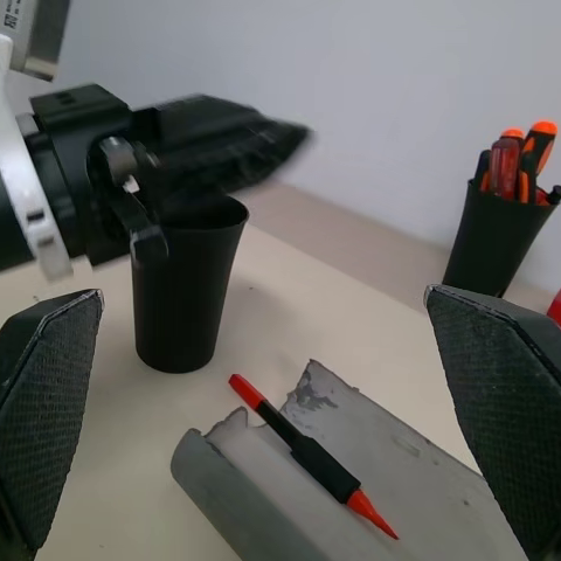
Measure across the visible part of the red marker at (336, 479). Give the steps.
Actual span ≈ 13.2 cm
Edges: (230, 380), (398, 537)
Span in pixels = √((398 - 230)² + (537 - 380)²) = 230 px
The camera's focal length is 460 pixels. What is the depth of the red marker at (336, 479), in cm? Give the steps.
Depth = focal length × actual span / span in pixels = 460 × 13.2 / 230 = 26.4 cm
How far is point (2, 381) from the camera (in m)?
0.063
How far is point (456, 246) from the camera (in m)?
0.467
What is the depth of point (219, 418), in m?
0.287
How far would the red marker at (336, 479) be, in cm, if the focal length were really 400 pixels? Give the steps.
Depth = focal length × actual span / span in pixels = 400 × 13.2 / 230 = 23.0 cm
